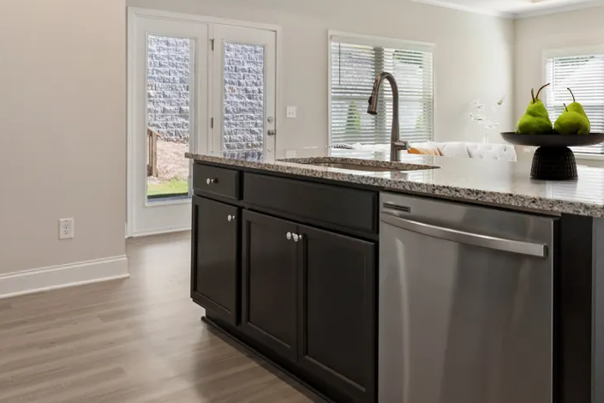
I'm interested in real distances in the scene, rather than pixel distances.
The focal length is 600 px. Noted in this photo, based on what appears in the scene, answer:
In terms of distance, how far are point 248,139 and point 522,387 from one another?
4673 millimetres

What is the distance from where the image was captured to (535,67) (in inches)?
329

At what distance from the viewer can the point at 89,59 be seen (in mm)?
3861

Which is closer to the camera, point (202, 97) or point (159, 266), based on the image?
point (159, 266)

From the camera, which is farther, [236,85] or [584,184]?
[236,85]

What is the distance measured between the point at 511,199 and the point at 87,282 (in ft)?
10.5

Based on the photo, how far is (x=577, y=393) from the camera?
4.93 ft

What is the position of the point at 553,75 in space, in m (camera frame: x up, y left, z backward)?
(1.78, -3.54, -8.15)

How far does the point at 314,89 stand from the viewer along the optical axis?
6.45 meters

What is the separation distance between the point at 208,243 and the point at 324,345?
1.02 m

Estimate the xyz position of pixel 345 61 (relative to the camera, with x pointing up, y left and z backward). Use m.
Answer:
(1.62, -0.50, -6.69)

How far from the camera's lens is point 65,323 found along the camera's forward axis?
3.36m

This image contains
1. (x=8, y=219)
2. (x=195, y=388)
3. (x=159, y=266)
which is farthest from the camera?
(x=159, y=266)

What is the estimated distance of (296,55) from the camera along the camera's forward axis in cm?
625

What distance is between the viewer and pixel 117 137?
4.06m

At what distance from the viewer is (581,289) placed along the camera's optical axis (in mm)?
1456

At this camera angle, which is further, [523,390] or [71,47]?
[71,47]

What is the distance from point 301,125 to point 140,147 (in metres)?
1.76

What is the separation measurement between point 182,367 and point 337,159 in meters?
1.19

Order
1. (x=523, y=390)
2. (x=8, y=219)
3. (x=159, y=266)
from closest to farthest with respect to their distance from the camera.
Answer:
1. (x=523, y=390)
2. (x=8, y=219)
3. (x=159, y=266)

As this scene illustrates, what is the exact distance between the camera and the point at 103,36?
3.88 metres

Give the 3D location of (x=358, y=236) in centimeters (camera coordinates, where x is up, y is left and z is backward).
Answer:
(-11, -20, -214)

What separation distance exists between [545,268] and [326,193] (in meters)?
0.92
